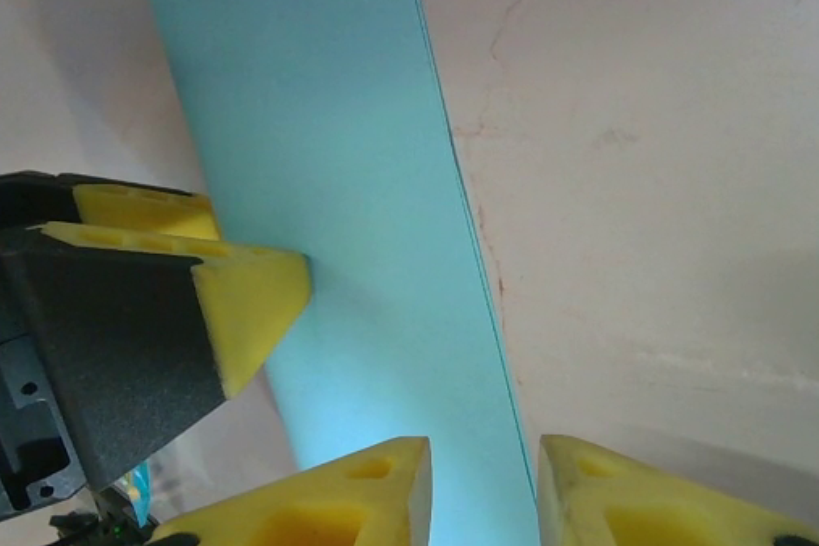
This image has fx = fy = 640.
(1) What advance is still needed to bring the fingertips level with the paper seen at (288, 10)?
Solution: Roughly 105 millimeters
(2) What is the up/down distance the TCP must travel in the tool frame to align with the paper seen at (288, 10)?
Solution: Up: 52 millimeters
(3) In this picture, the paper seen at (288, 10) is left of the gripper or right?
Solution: Left
